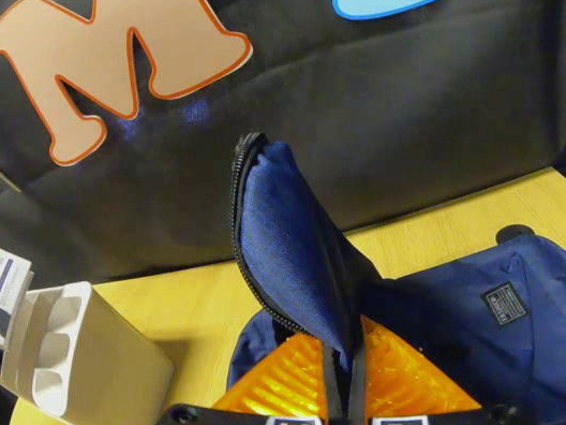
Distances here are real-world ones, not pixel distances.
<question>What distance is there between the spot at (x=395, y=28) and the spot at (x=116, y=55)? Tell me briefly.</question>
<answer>Around 35.4 cm, point to point.</answer>
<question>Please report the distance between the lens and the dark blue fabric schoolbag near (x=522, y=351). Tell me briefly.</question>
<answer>I'd say 21.2 cm.</answer>
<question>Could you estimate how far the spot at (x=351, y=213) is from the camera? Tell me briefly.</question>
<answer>That's 52.0 cm.</answer>
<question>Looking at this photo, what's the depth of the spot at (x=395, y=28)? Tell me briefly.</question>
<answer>33.1 cm or so.</answer>
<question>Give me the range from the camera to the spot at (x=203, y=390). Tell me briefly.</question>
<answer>It's roughly 40.9 cm from the lens.</answer>
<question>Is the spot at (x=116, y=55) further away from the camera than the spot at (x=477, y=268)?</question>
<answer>yep</answer>
